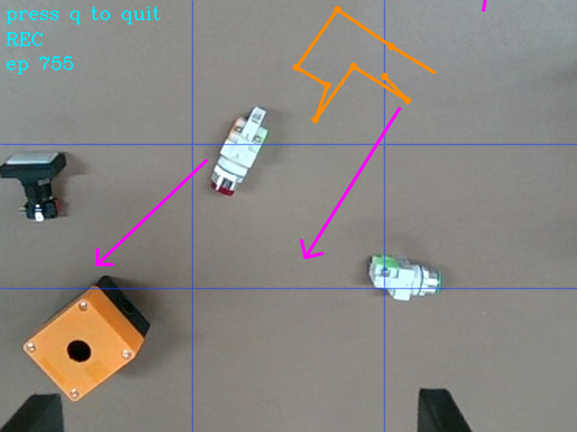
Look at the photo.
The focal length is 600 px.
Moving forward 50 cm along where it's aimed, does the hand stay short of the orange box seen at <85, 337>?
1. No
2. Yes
1
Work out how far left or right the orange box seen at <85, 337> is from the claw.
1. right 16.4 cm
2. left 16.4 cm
2
